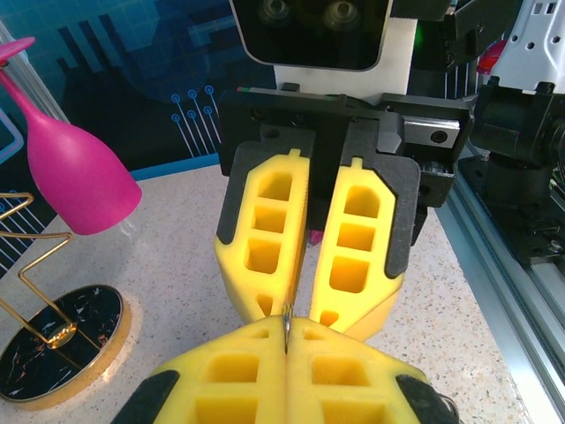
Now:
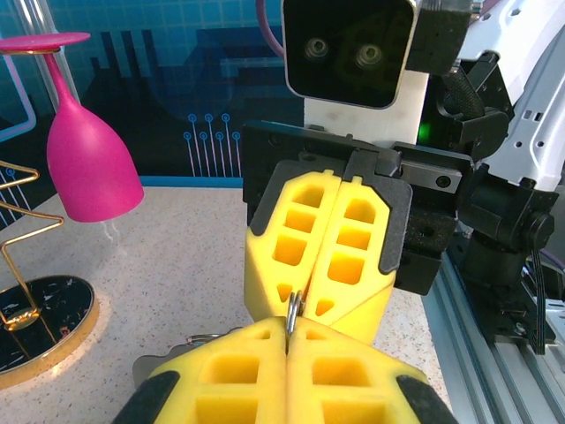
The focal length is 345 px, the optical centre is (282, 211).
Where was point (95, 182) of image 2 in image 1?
[88, 193]
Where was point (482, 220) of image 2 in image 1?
[498, 140]
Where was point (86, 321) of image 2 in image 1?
[120, 325]
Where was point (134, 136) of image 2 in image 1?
[123, 130]
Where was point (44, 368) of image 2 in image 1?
[94, 377]
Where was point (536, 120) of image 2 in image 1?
[548, 13]
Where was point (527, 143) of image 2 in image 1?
[540, 42]
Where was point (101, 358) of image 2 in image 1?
[143, 357]
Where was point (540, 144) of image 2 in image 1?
[556, 40]
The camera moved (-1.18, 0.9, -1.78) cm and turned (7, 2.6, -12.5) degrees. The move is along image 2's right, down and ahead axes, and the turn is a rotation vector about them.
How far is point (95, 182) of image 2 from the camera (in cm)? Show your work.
Same point in image 1: (88, 193)
Lens distortion: small
Without the rotation = (88, 193) rotated by (-7, -2.6, 12.5) degrees = (72, 191)
Shift in x = 72 − 95 = -23 px
Pixels from centre = 72 − 282 = -210 px
Depth = (focal length × move right − pixels from centre × move ahead) / shift = (345 × (-1.18) − (-210) × (-1.78)) / (-23) = (-407.1 − 373.8) / (-23) = -780.9 / (-23) = 34.0 cm
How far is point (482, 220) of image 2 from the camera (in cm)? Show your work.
Same point in image 1: (498, 140)
Lens distortion: small
Without the rotation = (498, 140) rotated by (-7, -2.6, 12.5) degrees = (480, 229)
Shift in y = 229 − 220 = 9 px, too small to triangulate
Estimated depth ≈ 37.8 cm
